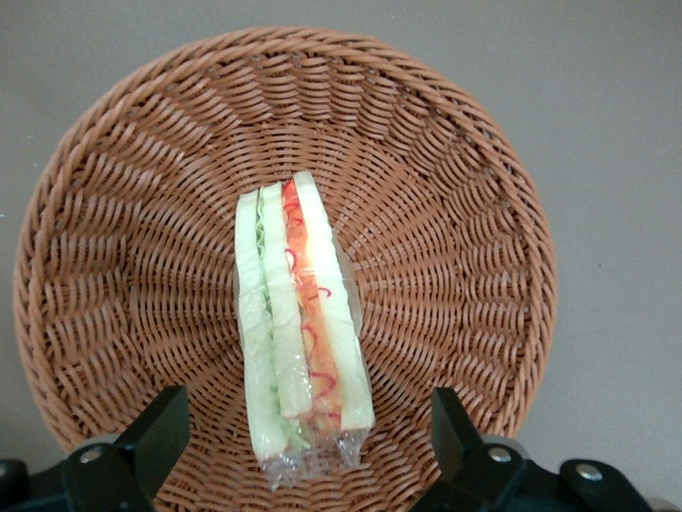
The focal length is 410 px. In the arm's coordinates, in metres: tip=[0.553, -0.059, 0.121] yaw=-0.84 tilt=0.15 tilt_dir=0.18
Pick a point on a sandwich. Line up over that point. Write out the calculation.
Sandwich: at (301, 325)
Spot straight below the gripper: (313, 394)
Error right in the image: about -0.004 m
Error up in the image: about 0.025 m
Image right, in the arm's axes = (cos(yaw), sin(yaw)) = (cos(-0.84), sin(-0.84)) = (0.667, -0.745)
Image up, in the arm's axes = (-sin(yaw), cos(yaw)) = (0.745, 0.667)
Move = error right * image right + error up * image up = -0.004 * (0.667, -0.745) + 0.025 * (0.745, 0.667) = (0.016, 0.020) m
New position = tip + move = (0.553, -0.059) + (0.016, 0.020) = (0.569, -0.039) m
Length of the move = sqrt(0.016^2 + 0.020^2) = 0.026 m
Lined up before moving (within 0.02 m)? 0.026 >= 0.02, so no
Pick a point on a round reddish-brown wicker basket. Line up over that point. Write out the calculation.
Round reddish-brown wicker basket: at (128, 213)
Spot straight below the gripper: (313, 394)
Error right in the image: about -0.110 m
Error up in the image: about 0.080 m
Image right, in the arm's axes = (cos(yaw), sin(yaw)) = (cos(-0.84), sin(-0.84)) = (0.667, -0.745)
Image up, in the arm's axes = (-sin(yaw), cos(yaw)) = (0.745, 0.667)
Move = error right * image right + error up * image up = -0.110 * (0.667, -0.745) + 0.080 * (0.745, 0.667) = (-0.014, 0.135) m
New position = tip + move = (0.553, -0.059) + (-0.014, 0.135) = (0.539, 0.076) m
Length of the move = sqrt((-0.014)^2 + 0.135^2) = 0.136 m
Lined up before moving (within 0.02 m)? 0.136 >= 0.02, so no
